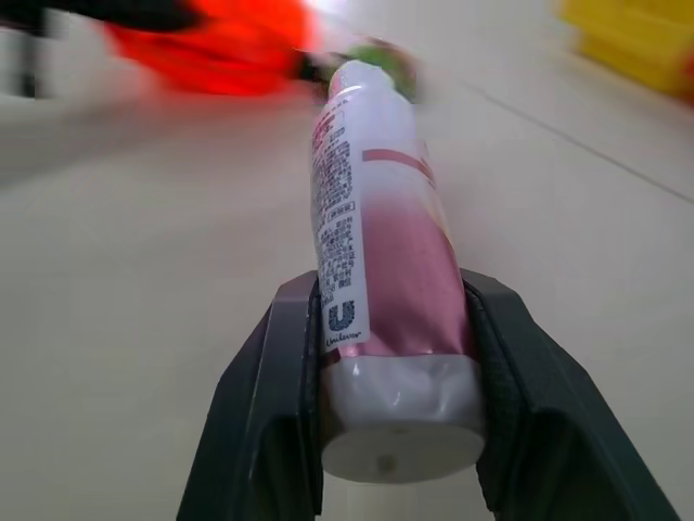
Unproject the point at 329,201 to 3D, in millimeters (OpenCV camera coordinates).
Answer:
(-3, -12, 87)

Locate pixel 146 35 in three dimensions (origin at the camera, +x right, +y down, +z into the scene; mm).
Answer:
(-112, -129, 243)

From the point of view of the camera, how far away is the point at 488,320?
0.07m

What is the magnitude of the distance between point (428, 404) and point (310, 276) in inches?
1.36

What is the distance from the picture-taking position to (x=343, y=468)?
0.231 feet

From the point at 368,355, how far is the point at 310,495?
23mm

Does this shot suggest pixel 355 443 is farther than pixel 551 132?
No

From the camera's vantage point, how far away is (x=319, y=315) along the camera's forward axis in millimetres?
75

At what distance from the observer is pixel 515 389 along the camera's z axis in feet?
0.19

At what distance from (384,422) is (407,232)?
0.03 m

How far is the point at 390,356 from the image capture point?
6.4 cm

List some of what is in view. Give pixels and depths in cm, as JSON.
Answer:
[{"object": "white tube", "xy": [374, 250], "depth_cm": 7.3}]

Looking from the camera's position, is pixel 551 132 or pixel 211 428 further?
pixel 551 132

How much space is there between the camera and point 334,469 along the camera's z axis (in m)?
0.07

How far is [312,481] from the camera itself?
0.06 metres

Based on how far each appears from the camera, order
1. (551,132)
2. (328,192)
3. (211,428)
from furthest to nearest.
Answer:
(551,132) → (328,192) → (211,428)

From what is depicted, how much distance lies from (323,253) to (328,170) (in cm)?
2.2

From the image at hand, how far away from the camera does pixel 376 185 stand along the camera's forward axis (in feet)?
0.27
